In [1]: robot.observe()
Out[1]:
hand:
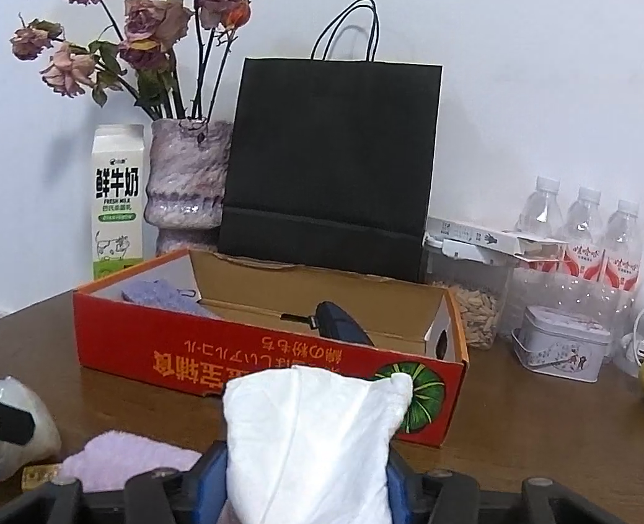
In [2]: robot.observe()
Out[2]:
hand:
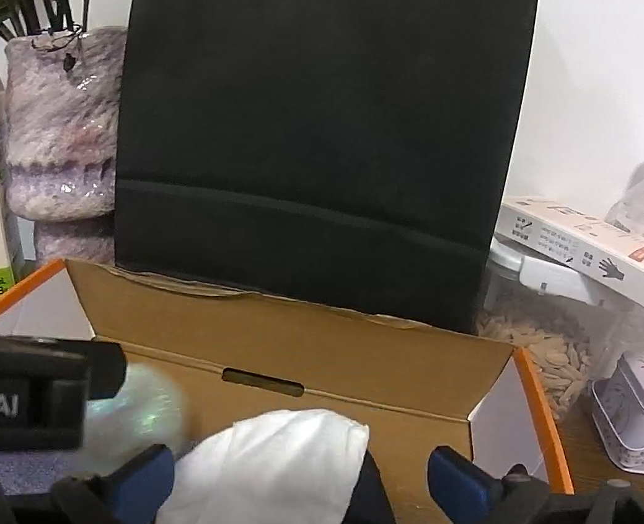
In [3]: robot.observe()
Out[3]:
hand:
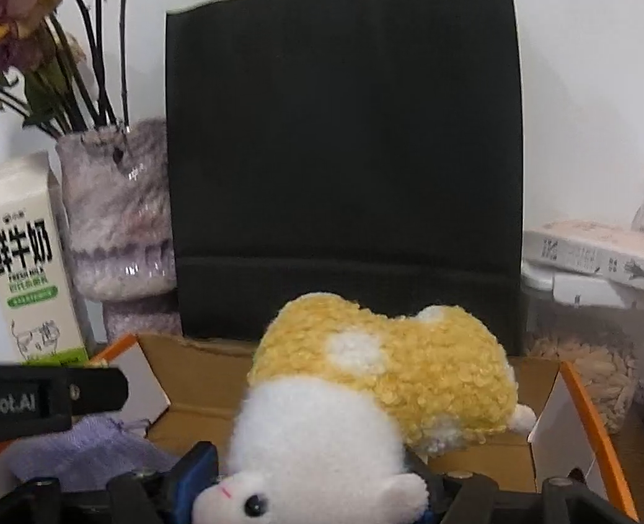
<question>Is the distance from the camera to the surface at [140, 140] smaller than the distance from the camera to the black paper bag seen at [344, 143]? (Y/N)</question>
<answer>N</answer>
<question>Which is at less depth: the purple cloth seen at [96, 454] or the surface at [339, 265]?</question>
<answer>The purple cloth seen at [96, 454] is nearer the lens.</answer>
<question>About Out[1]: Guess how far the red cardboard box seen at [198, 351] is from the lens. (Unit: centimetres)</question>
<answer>It's roughly 33.7 centimeters from the lens.</answer>
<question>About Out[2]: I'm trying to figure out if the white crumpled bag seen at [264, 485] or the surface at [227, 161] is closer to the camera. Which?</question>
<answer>The white crumpled bag seen at [264, 485].</answer>
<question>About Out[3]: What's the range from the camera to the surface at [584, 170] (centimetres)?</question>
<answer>Close to 34.4 centimeters.</answer>
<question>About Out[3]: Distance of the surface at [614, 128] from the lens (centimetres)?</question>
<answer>That's 32.5 centimeters.</answer>
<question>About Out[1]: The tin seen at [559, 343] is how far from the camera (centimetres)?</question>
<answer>Maybe 47.1 centimeters.</answer>
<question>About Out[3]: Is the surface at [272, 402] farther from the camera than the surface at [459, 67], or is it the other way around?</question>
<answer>The surface at [459, 67], it's more distant.</answer>
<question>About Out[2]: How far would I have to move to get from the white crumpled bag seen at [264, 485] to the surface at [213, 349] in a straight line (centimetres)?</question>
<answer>I get 15.8 centimeters.</answer>
